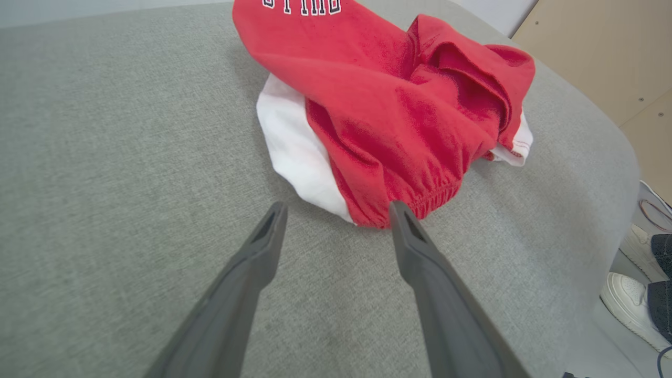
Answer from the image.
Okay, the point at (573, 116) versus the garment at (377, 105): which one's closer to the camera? the garment at (377, 105)
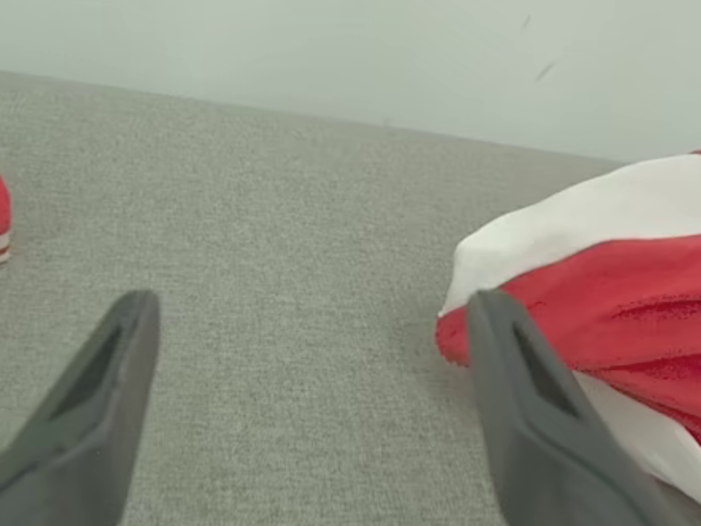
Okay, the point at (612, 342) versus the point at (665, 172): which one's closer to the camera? the point at (612, 342)
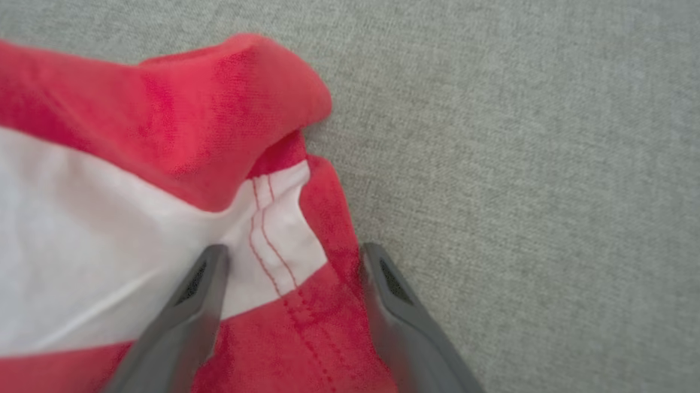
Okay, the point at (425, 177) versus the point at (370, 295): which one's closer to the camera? the point at (370, 295)
